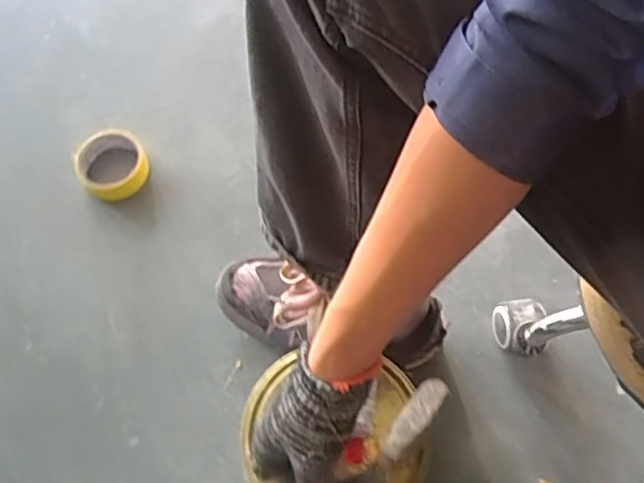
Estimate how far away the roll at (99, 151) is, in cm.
78.6
